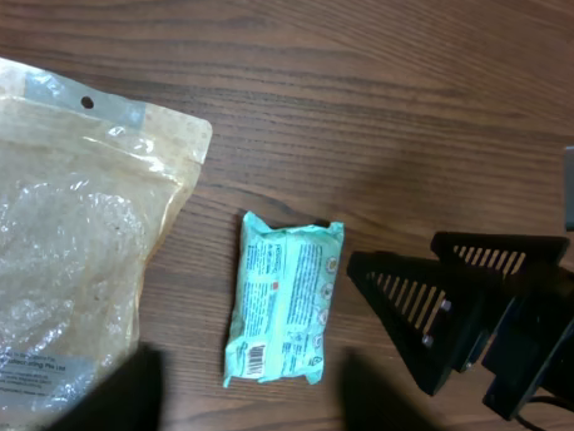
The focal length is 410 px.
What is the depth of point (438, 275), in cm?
19.2
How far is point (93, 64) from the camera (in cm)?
26.2
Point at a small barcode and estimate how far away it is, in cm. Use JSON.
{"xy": [258, 351], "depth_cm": 29.5}
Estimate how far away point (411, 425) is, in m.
0.060
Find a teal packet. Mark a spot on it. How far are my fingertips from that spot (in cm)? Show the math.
Where the fingertips would meet: at (242, 364), depth ≈ 9.5 cm
Teal packet: at (288, 256), depth ≈ 28.5 cm
Ahead = object depth - fingertip depth = 28.5 - 9.5 = 19.0 cm
Right of the fingertips ≈ 3.0 cm
Down from the fingertips ≈ -0.9 cm
Total distance = √(ahead² + right² + down²) = √(19.0² + 3.0² + (-0.9)²) = 19.3 cm
